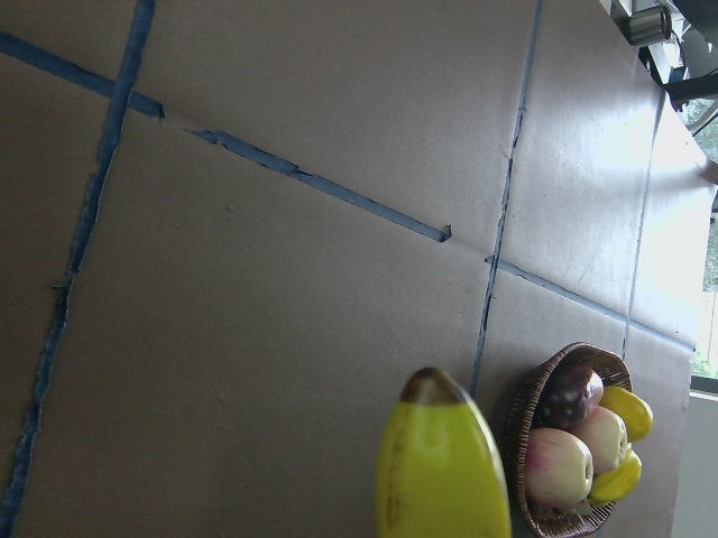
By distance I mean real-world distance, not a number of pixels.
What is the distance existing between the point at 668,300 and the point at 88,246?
98.8cm

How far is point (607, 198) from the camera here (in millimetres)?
749

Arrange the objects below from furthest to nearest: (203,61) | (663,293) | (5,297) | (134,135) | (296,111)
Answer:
(663,293) > (296,111) > (203,61) > (134,135) > (5,297)

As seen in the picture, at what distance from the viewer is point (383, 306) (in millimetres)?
441

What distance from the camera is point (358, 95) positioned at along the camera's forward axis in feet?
1.35

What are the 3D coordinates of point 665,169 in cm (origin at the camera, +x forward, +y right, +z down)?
(91.9, 54.1, -18.1)

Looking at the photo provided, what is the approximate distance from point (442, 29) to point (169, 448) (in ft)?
1.36

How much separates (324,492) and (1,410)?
0.767 feet

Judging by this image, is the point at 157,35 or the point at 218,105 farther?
the point at 218,105

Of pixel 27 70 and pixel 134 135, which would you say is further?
pixel 134 135

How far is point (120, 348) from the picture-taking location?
0.30 metres

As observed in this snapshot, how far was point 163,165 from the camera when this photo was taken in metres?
0.31

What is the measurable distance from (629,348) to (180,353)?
2.478ft

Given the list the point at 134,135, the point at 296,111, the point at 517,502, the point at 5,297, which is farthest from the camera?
the point at 517,502

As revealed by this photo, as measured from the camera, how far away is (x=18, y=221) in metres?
0.26

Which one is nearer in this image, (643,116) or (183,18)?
(183,18)

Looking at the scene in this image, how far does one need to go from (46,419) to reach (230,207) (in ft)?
0.52

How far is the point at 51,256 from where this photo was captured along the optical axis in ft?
0.88

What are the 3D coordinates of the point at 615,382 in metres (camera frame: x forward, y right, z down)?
(0.715, 0.351, 0.152)

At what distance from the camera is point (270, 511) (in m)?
0.37

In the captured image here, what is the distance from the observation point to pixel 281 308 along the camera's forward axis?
36.9 cm

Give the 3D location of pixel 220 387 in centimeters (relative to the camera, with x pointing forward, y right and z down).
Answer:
(33.9, -9.0, 7.5)

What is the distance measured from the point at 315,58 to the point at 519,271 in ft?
1.11
